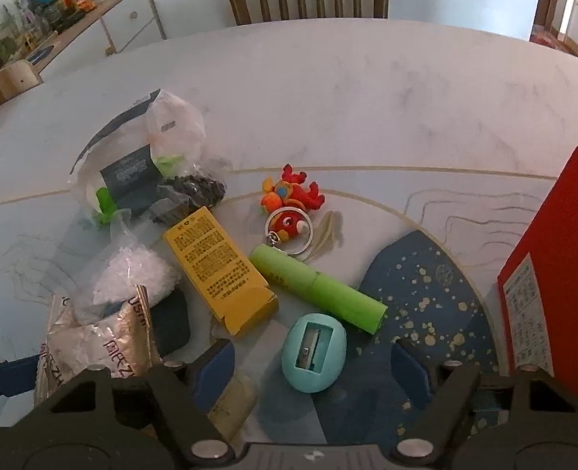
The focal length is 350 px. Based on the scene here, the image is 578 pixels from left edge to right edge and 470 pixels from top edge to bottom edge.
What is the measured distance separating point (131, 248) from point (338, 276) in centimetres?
12.3

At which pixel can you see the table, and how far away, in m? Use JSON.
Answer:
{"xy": [363, 89], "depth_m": 0.301}

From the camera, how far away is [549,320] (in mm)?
116

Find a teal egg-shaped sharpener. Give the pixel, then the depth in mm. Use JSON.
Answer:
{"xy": [313, 352], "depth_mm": 158}

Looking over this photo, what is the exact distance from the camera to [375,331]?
169 millimetres

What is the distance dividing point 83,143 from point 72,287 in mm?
191

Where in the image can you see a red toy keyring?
[290,211]

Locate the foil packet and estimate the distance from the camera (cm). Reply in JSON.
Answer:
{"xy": [97, 348], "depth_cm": 14.4}

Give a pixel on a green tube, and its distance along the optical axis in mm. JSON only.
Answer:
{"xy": [316, 288], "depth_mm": 181}

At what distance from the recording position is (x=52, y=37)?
2.155 feet

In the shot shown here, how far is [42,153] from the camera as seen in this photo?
352 mm

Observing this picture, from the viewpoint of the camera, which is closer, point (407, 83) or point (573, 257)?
point (573, 257)

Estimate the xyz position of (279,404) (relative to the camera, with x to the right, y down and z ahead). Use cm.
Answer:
(-0.6, 8.6, 16.4)

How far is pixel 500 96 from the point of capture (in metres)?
0.280

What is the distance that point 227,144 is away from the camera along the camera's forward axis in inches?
11.14

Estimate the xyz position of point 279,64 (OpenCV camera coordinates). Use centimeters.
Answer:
(-1.3, -18.5, 34.9)

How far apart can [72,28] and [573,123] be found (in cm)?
102.9

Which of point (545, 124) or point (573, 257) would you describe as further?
point (545, 124)

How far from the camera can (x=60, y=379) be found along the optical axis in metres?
0.132

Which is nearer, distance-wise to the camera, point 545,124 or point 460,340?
point 460,340

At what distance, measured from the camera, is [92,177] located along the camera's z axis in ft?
0.725

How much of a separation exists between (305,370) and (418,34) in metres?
0.404
